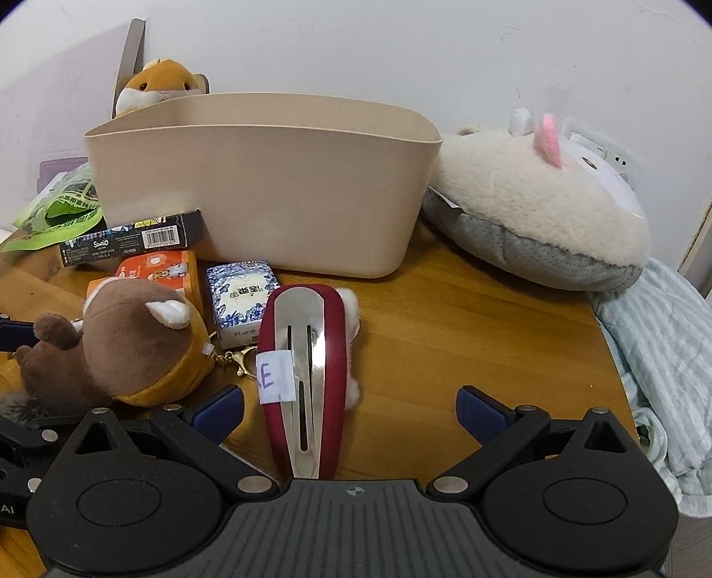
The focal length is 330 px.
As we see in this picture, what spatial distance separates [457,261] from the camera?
31.3 cm

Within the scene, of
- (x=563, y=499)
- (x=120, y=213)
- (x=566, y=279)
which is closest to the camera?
(x=563, y=499)

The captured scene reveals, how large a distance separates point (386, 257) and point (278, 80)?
0.42 m

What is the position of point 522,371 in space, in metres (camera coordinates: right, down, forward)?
(0.121, 0.044, 0.216)

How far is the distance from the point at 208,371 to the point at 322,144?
14.6 cm

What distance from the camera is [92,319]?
0.11m

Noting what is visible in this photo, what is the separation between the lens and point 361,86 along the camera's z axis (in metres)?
0.43

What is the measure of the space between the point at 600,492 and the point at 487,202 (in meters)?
0.24

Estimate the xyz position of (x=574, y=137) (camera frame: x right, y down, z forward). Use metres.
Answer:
(0.352, -0.277, 0.392)

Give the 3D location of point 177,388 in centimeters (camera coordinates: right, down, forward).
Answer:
(-8.3, 3.7, 13.9)

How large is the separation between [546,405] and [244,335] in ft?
0.67

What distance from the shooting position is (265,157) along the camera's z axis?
182 mm

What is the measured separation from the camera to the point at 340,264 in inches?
9.70

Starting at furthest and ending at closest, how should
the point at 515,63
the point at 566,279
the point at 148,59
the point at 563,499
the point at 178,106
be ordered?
the point at 148,59
the point at 515,63
the point at 178,106
the point at 566,279
the point at 563,499

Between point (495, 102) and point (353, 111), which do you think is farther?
point (495, 102)

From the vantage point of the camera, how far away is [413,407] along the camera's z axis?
0.18 metres

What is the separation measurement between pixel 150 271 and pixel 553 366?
0.30 metres

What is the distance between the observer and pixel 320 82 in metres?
0.44

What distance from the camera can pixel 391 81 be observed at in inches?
16.43

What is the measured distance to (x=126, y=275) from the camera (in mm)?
176

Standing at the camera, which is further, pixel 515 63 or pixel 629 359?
pixel 515 63

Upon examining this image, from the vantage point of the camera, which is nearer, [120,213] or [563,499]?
[563,499]
